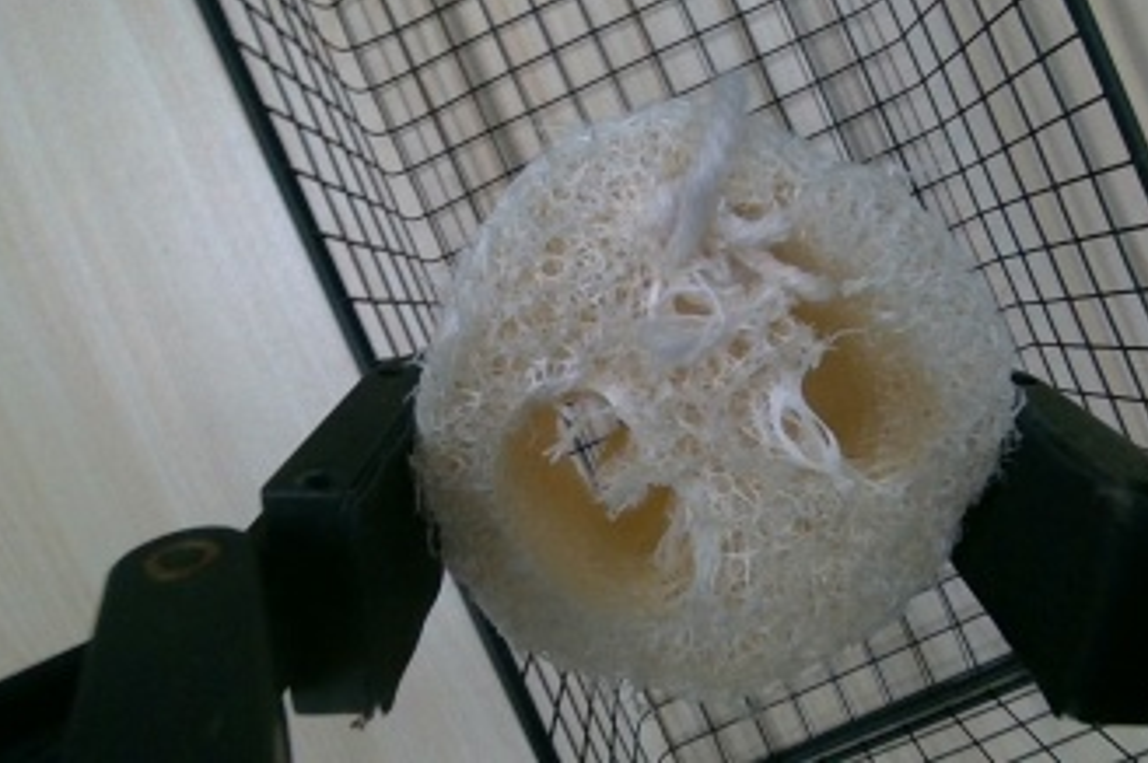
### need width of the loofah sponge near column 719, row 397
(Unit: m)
0.054 m.

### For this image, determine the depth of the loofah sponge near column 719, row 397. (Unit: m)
0.067 m.

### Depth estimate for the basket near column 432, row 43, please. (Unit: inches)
8.5 in.

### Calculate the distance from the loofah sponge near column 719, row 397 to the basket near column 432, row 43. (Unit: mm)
185 mm.

